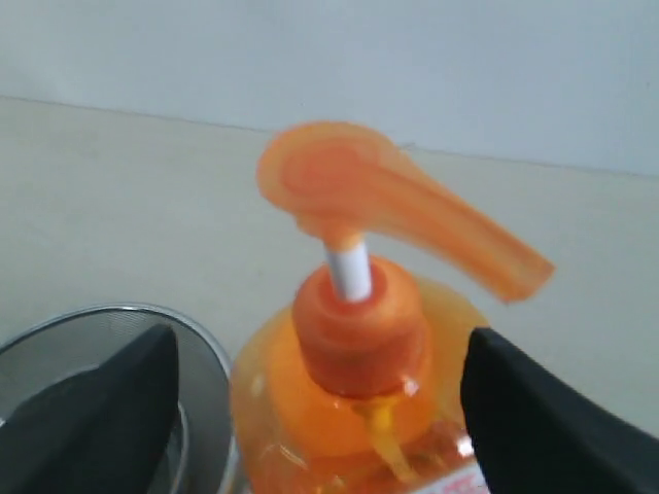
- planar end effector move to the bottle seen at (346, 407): Right: 0.6 centimeters, down: 2.5 centimeters.
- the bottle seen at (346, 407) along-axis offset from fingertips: 1.4 centimeters.
